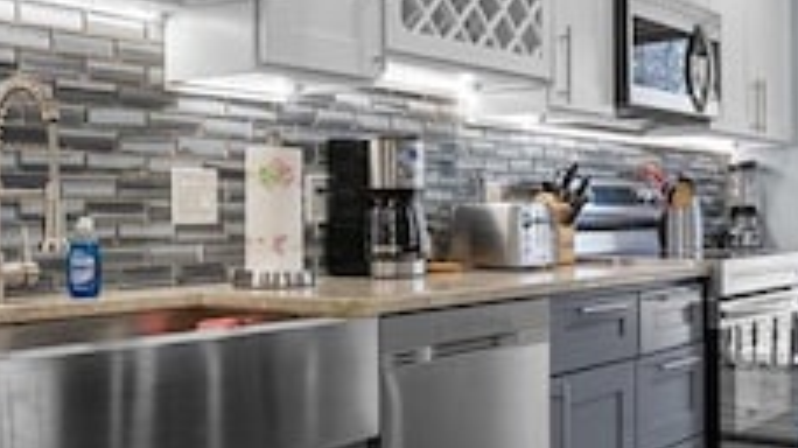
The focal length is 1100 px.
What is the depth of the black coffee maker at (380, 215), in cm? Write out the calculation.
Edge pixels: (373, 136), (372, 274)
Real size ~ 36.3 cm
Size in the image = sqrt((373 - 372)**2 + (274 - 136)**2) = 138 px
Depth = focal length * real size / size in the image = 1100 * 36.3 / 138 = 289.3 cm
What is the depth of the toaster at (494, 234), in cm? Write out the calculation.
Edge pixels: (449, 238), (556, 232)
Real size ~ 32.3 cm
Size in the image = sqrt((556 - 449)**2 + (238 - 232)**2) = 107 px
Depth = focal length * real size / size in the image = 1100 * 32.3 / 107 = 332.1 cm
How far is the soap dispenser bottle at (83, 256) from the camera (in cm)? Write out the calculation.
Edge pixels: (84, 215), (83, 299)
Real size ~ 17.5 cm
Size in the image = sqrt((84 - 83)**2 + (299 - 215)**2) = 84 px
Depth = focal length * real size / size in the image = 1100 * 17.5 / 84 = 229.2 cm
